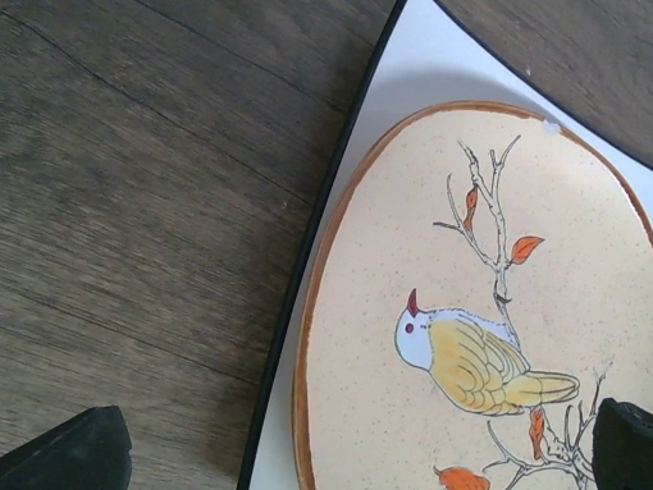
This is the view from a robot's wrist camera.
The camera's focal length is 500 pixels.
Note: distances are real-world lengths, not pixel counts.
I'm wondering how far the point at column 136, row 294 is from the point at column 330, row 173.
Roughly 7.8 cm
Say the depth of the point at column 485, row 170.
Roughly 20.3 cm
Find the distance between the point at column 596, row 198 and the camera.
Roughly 22.4 cm
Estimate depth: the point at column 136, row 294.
Roughly 16.7 cm
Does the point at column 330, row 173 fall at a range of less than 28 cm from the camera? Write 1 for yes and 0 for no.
1
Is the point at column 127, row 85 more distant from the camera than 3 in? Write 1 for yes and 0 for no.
1
